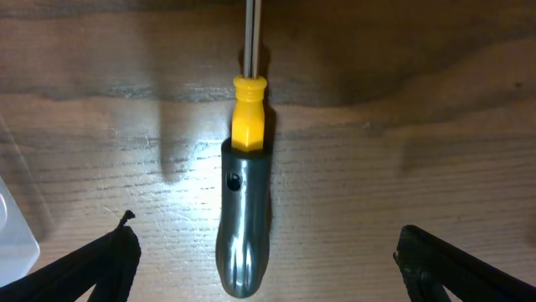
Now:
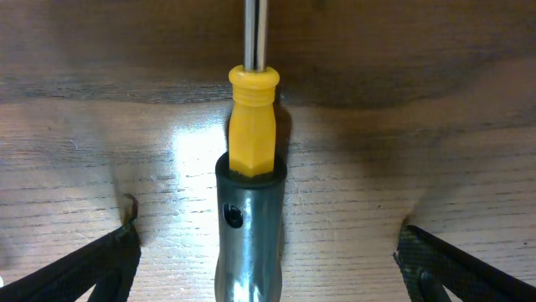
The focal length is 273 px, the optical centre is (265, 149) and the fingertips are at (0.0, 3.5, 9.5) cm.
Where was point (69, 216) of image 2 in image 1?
[101, 192]
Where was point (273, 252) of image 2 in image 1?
[262, 214]
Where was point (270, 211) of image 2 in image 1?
[261, 178]
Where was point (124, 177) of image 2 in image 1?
[149, 159]
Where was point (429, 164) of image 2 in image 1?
[379, 150]
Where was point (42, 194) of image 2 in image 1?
[83, 172]
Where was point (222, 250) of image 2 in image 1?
[223, 214]
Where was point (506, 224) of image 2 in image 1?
[444, 202]
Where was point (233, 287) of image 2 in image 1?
[232, 243]
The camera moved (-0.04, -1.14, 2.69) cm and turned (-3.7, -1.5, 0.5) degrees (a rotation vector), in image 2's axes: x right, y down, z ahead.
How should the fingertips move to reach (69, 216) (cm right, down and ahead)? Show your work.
Match in image 1: (101, 192)
Lens distortion: small
With the camera's turn undone = (101, 192) rotated by (3.7, 1.5, -0.5) degrees = (112, 175)
Parallax in x = 112 − 69 = 43 px
Pixels from centre = 112 − 265 = -153 px
Depth = (focal length × move right − pixels from centre × move ahead) ÷ parallax = (273 × (-0.04) − (-153) × 2.69) ÷ 43 = (-10.92 − (-411.57)) ÷ 43 = 400.65 ÷ 43 = 9.3 cm
Right of the camera = (x − centre x) × depth ÷ focal length = (69 − 265) × 9.3 ÷ 273 = -6.7 cm
Down from the camera = (y − centre y) × depth ÷ focal length = (216 − 149) × 9.3 ÷ 273 = 2.3 cm
From the fingertips = (right, down, depth) − fingertips = (-6.7, 2.3, 9.3) − (0.0, 3.5, 9.5) = (-6.7, -1.2, -0.2) cm
If I closed now, would that point be between the fingertips? no
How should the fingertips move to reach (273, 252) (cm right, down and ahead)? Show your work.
Match in image 1: (262, 214)
Lens distortion: small
With the camera's turn undone = (262, 214) rotated by (3.7, 1.5, -0.5) degrees = (270, 196)
Parallax in y = 196 − 252 = -56 px
Pixels from centre = 196 − 149 = 47 px
Depth = (focal length × move down − pixels from centre × move ahead) ÷ parallax = (273 × (-1.14) − 47 × 2.69) ÷ (-56) = (-311.22 − 126.43) ÷ (-56) = -437.65 ÷ (-56) = 7.8 cm
Right of the camera = (x − centre x) × depth ÷ focal length = (273 − 265) × 7.8 ÷ 273 = 0.2 cm
Down from the camera = (y − centre y) × depth ÷ focal length = (252 − 149) × 7.8 ÷ 273 = 2.9 cm
From the fingertips = (right, down, depth) − fingertips = (0.2, 2.9, 7.8) − (0.0, 3.5, 9.5) = (0.2, -0.6, -1.7) cm
If I closed now, would that point be between the fingertips? maybe
